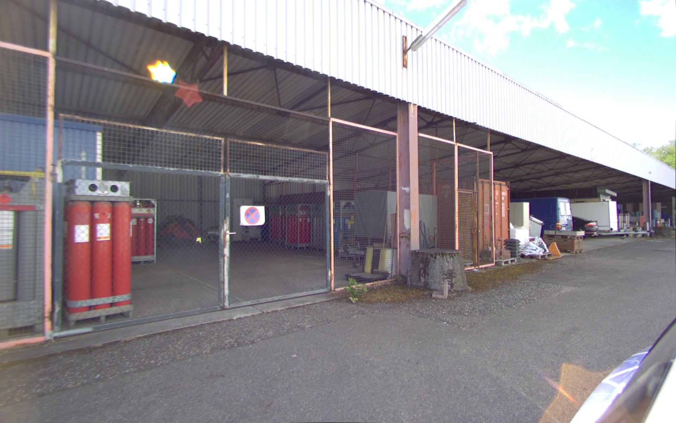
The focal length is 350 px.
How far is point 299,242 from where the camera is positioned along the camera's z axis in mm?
14822

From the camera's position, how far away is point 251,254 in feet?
42.6

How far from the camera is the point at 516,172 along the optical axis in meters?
28.9

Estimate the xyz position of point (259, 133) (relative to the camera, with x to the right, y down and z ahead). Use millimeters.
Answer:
(-3128, -2980, 14711)

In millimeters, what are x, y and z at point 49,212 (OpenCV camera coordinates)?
(-3870, 60, 4770)

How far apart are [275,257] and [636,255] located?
13149 millimetres

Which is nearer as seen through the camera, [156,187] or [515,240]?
[515,240]

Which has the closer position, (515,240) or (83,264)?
(83,264)

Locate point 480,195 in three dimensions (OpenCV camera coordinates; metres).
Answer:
(4.07, -0.31, 9.69)

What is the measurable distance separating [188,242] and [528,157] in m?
21.5

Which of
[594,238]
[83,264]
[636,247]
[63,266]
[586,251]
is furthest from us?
[594,238]

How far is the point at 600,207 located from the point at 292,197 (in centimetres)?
1954

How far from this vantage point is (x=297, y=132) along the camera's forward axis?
49.0 feet

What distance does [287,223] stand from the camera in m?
15.6

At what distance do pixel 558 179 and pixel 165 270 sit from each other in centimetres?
3697

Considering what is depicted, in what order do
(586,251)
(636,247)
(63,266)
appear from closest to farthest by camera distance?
1. (63,266)
2. (586,251)
3. (636,247)

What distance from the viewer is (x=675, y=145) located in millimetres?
73209

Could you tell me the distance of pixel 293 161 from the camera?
18.8m

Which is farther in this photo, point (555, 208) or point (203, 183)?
point (203, 183)

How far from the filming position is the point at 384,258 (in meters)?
7.85

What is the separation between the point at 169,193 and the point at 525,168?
25.2 metres

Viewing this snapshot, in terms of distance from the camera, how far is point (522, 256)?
11104 mm

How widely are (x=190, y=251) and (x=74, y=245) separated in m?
9.80
